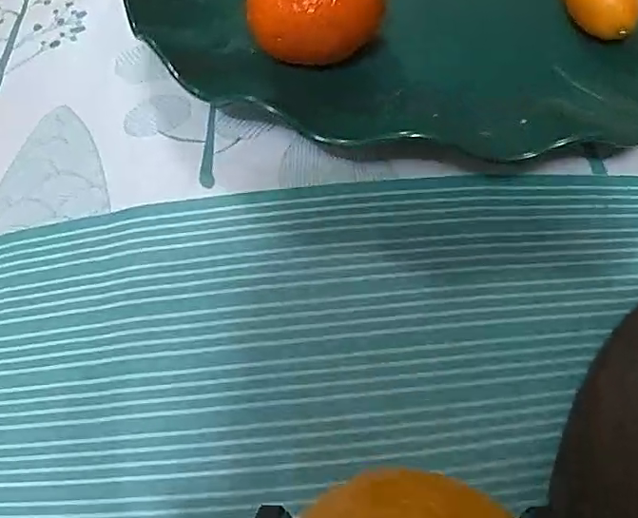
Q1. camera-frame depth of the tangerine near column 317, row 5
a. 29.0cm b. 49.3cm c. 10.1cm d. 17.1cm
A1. d

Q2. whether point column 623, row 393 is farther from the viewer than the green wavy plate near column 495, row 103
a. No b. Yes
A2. a

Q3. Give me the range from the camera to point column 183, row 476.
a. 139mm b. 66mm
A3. a

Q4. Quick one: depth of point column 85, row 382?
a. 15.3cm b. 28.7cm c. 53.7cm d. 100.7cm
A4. a

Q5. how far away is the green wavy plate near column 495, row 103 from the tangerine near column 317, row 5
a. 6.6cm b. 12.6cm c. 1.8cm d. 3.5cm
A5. a

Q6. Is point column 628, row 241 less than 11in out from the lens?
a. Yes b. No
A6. a

